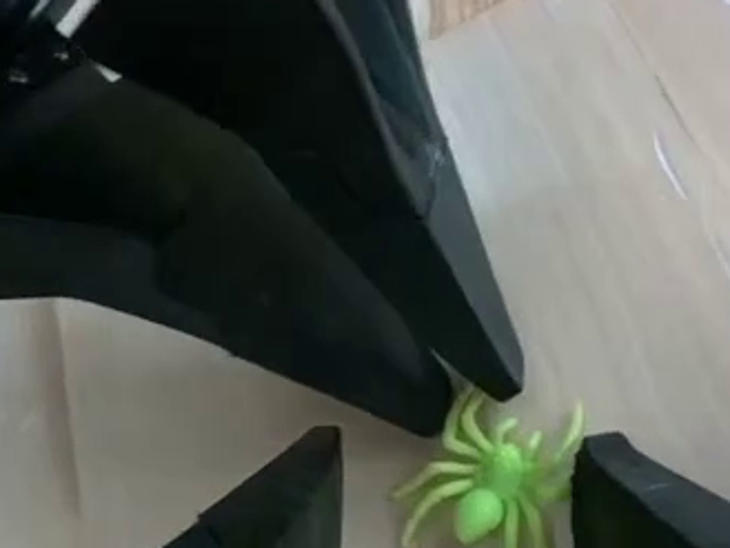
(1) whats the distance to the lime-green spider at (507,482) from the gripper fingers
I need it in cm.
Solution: 0.7 cm
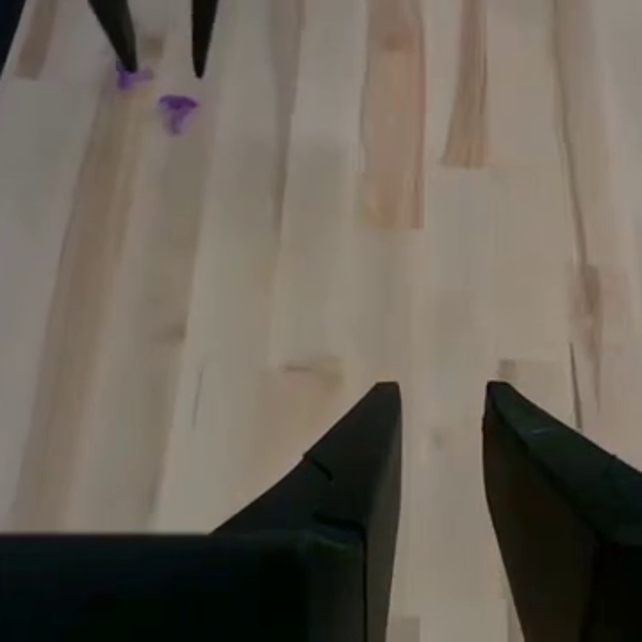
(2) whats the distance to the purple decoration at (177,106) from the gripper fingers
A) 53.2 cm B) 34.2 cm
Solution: B) 34.2 cm
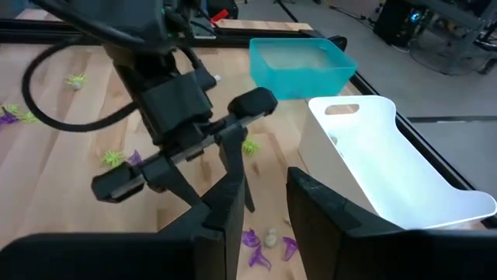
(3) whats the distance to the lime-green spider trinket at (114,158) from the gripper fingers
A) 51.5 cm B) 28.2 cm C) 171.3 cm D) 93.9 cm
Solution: B) 28.2 cm
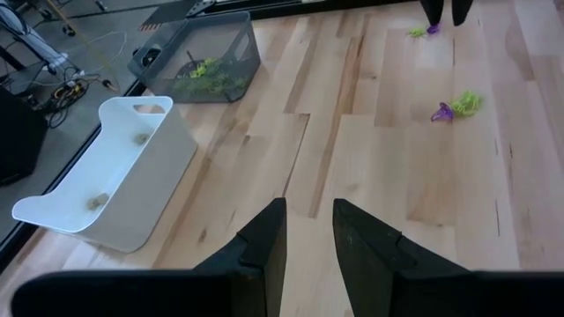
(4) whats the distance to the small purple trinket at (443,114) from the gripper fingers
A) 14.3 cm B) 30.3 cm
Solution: B) 30.3 cm
